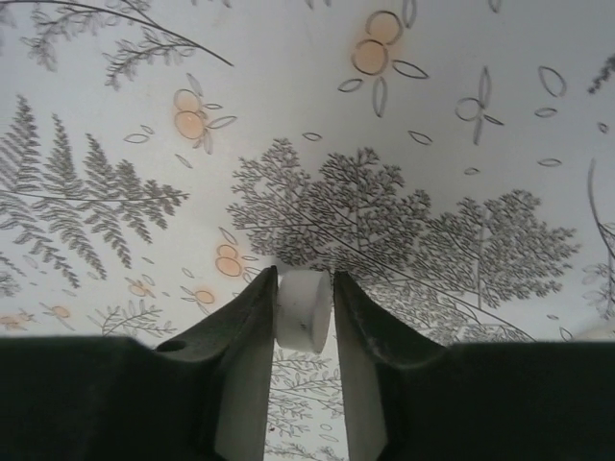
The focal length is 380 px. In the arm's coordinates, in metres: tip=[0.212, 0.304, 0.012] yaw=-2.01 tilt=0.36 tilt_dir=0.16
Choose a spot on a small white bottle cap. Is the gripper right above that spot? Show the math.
Small white bottle cap: at (304, 309)
Going straight down, the gripper lands at: (304, 277)
Offset right in the picture ≈ 0.003 m
Offset up in the picture ≈ 0.000 m
Picture right, in the arm's axes = (cos(yaw), sin(yaw)) = (cos(-2.01), sin(-2.01)) = (-0.425, -0.905)
Picture up, in the arm's axes = (-sin(yaw), cos(yaw)) = (0.905, -0.425)
Move = offset right × picture right + offset up × picture up = 0.003 × (-0.425, -0.905) + 0.000 × (0.905, -0.425) = (-0.001, -0.003) m
Goal = tip + move = (0.212, 0.304) + (-0.001, -0.003) = (0.211, 0.301) m
Distance to move = √((-0.001)² + (-0.003)²) = 0.003 m
Lined up (within 0.02 m)? 0.003 < 0.02, so yes
